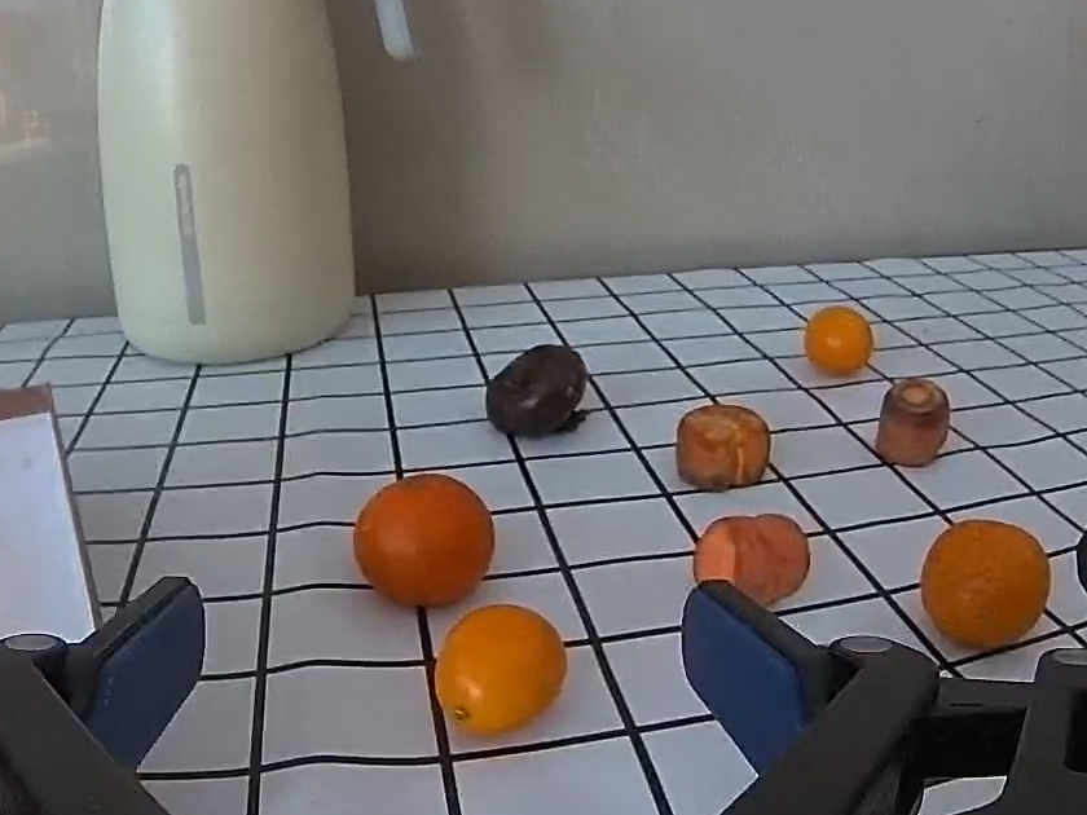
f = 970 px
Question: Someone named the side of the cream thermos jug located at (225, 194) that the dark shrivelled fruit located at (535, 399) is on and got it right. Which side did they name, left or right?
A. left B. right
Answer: B.

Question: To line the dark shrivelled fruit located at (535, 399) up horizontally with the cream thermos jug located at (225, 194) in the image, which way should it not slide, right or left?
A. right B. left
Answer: A.

